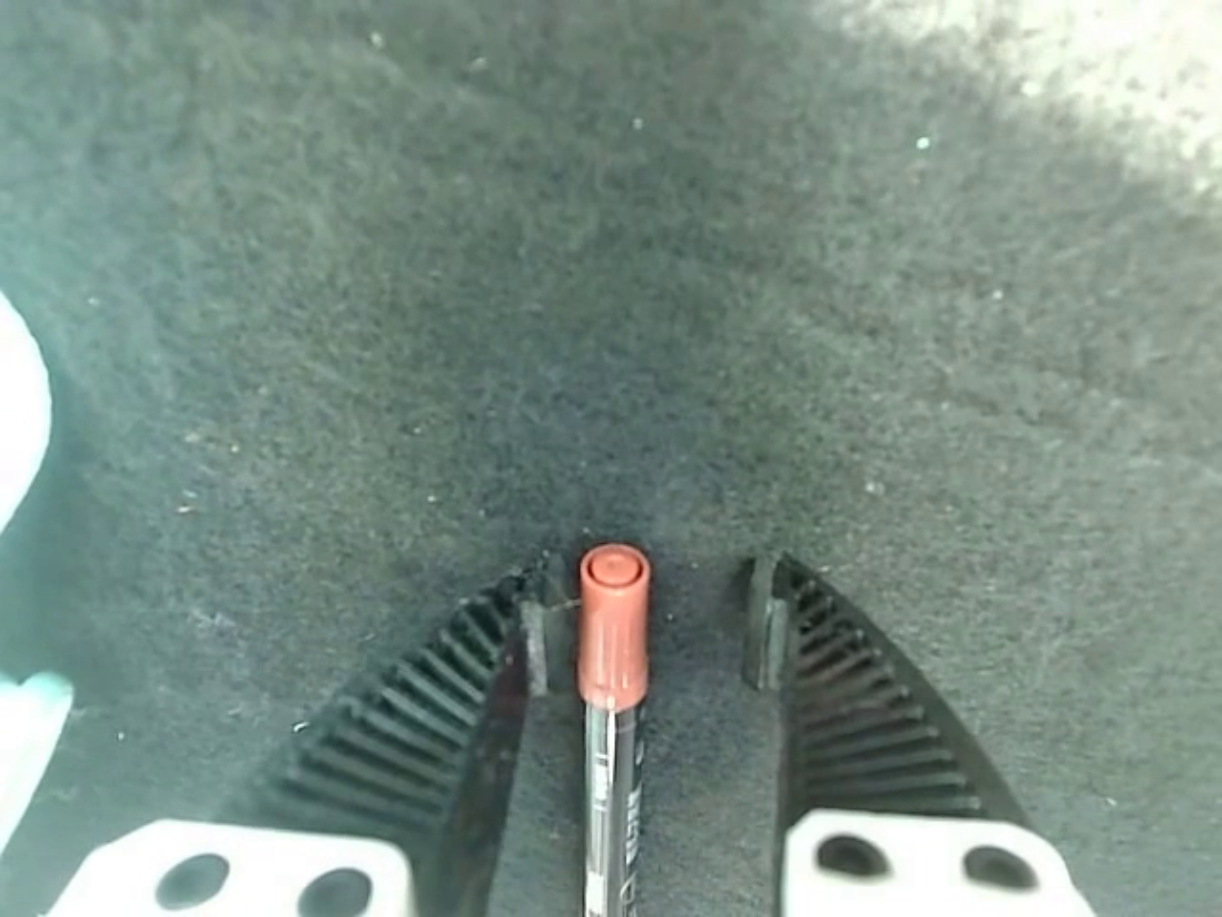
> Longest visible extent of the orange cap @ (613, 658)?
24 mm
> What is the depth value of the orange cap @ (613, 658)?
122 mm
